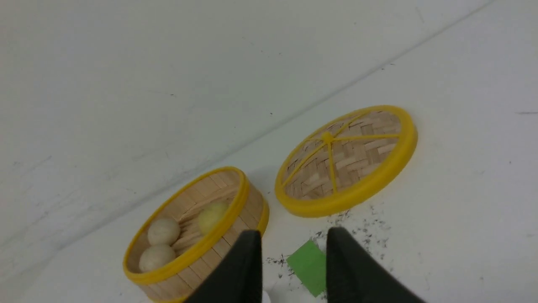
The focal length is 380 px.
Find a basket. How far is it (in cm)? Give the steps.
Position in the image: (169, 283)
Opposite edges: (135, 283), (252, 186)
Span in pixels = sqrt((252 - 135)^2 + (283 - 186)^2) = 152 px
Real span ≈ 20.3 cm
Depth = focal length * real span / span in pixels = 380 * 20.3 / 152 = 50.8 cm
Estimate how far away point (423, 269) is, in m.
0.34
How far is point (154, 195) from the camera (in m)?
0.92
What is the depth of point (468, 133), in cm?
45.0
